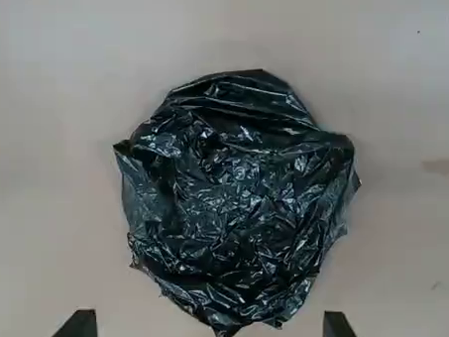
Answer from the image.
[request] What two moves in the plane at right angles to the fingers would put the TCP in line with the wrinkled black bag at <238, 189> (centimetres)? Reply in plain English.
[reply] The alignment correction needed for the wrinkled black bag at <238, 189> in the gripper frame is 0.9 cm to the right and 0.2 cm up.
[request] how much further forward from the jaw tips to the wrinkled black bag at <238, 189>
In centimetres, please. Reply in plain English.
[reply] To be level with the wrinkled black bag at <238, 189>, the gripper must still advance 41.7 cm.
